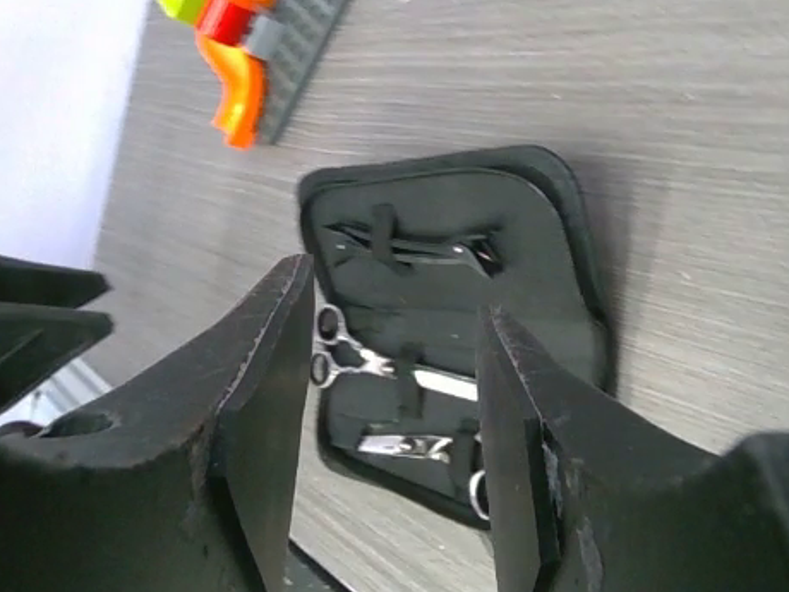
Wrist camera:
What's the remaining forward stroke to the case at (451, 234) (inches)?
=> 6.4 inches
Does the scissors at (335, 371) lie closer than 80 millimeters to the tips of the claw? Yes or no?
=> yes
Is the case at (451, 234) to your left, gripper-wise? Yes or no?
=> no
